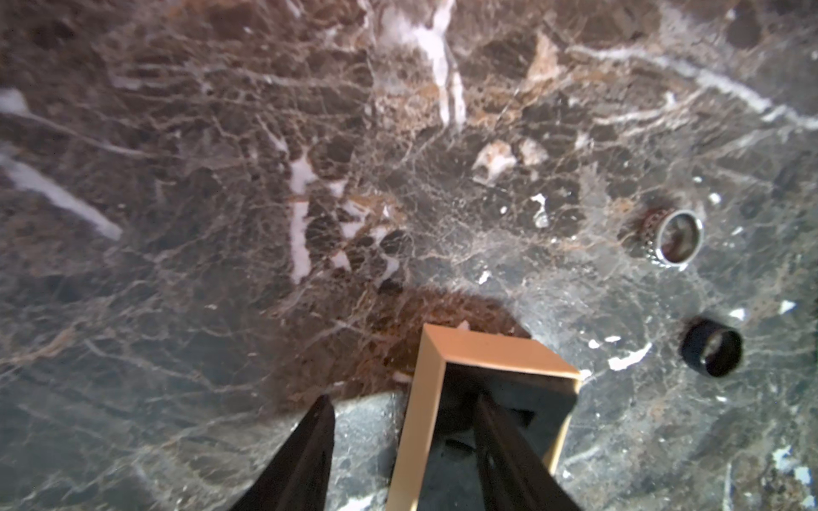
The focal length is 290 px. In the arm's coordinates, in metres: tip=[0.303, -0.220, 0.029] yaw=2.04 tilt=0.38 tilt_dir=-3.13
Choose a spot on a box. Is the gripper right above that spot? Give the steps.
Box: pixel (467, 352)
Where the gripper would land: (394, 384)
Offset right in the image ≈ 0.020 m
Offset up in the image ≈ 0.019 m
Image right, in the arm's axes = (cos(yaw), sin(yaw)) = (cos(2.04), sin(2.04)) = (-0.452, 0.892)
Image up, in the arm's axes = (-sin(yaw), cos(yaw)) = (-0.892, -0.452)
Move = offset right * image right + offset up * image up = 0.020 * (-0.452, 0.892) + 0.019 * (-0.892, -0.452) = (-0.026, 0.009) m
New position = tip + move = (0.303, -0.220) + (-0.026, 0.009) = (0.277, -0.211) m
Length of the move = sqrt((-0.026)^2 + 0.009^2) = 0.028 m
Lined up (within 0.02 m)? 0.028 >= 0.02, so no
